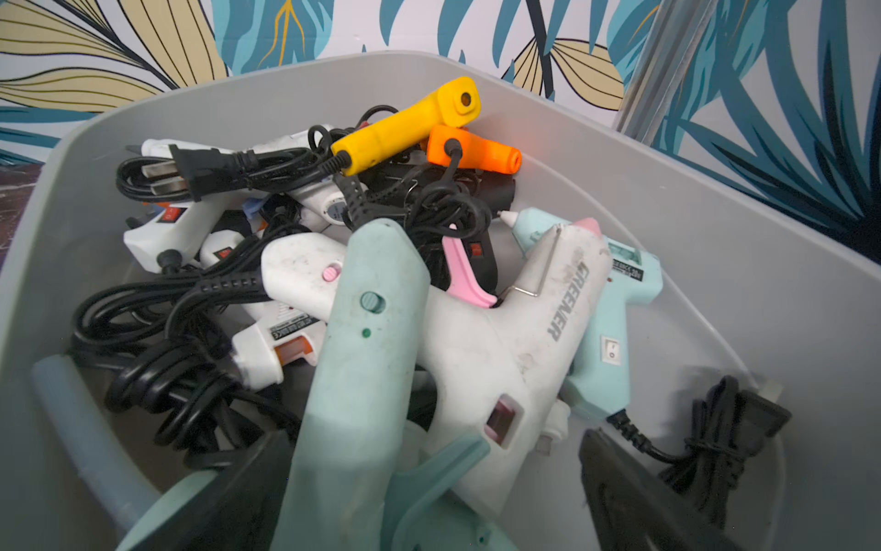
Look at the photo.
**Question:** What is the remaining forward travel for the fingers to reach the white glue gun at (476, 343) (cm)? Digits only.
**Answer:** 4.9

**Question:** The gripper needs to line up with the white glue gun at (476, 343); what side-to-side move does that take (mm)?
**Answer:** right by 19

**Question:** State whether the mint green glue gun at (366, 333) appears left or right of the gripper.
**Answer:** left

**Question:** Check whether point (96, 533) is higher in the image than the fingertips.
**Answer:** no

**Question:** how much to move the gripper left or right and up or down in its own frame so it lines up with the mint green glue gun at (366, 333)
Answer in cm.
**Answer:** left by 2.2 and up by 2.7

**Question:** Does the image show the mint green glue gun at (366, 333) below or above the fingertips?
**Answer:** above

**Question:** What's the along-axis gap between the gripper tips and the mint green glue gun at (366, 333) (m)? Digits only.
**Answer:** 0.018

